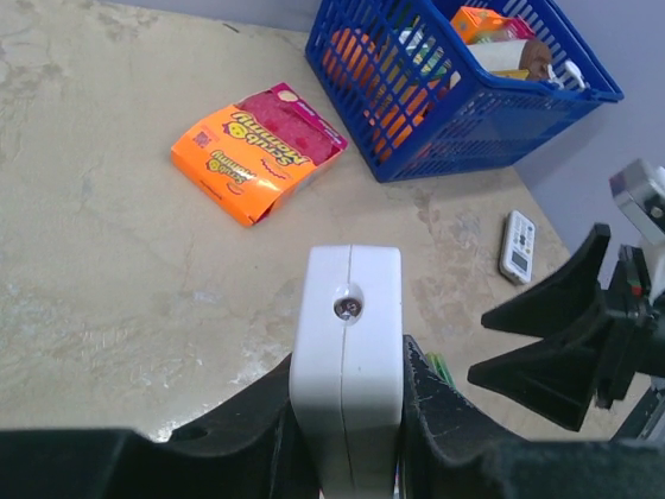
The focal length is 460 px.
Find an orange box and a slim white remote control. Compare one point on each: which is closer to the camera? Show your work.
Orange box: at (249, 166), depth ≈ 43.8 cm
Slim white remote control: at (515, 264), depth ≈ 64.6 cm
Compare the depths: 43.8 < 64.6
Closer to the camera: orange box
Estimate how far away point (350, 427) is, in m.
0.085
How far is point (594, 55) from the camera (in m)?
0.753
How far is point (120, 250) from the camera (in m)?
0.372
